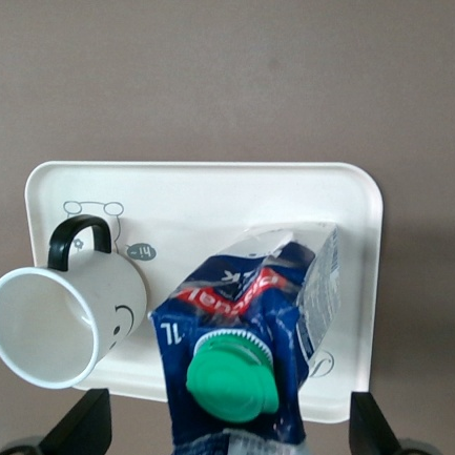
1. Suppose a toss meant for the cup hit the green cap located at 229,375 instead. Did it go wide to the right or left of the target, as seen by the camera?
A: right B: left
A: right
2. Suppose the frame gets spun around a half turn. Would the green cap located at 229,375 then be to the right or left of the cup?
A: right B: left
B: left
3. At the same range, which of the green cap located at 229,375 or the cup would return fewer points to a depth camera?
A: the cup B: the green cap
B: the green cap
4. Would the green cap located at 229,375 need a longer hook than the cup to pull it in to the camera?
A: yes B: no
B: no
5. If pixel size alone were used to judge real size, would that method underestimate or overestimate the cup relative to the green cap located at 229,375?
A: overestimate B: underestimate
B: underestimate
